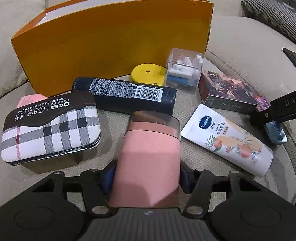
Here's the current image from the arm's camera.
[request] Kindly provide the distance between the white Vaseline tube @ (227,138) and the yellow disc @ (147,73). Answer in cm. Return JSON.
[reply] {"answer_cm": 13.5}
[request] How far away from the viewer does the yellow disc @ (147,73) sit (cm)? Return JSON.
[reply] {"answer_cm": 21.7}
[request] Estimate depth: the white Vaseline tube @ (227,138). Answer in cm. Return JSON.
[reply] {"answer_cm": 15.4}
[request] Now find how far the plaid case @ (50,127) is from point (102,53). Answer in cm. Return JSON.
[reply] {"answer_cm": 12.3}
